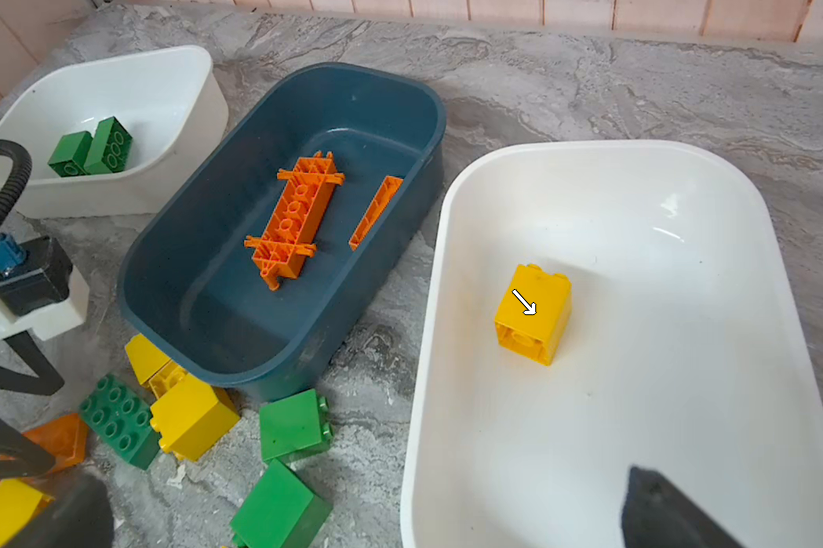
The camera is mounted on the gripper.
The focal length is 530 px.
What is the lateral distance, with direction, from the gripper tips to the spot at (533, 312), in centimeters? 10.1 cm right.
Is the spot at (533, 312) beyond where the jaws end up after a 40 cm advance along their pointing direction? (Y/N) N.
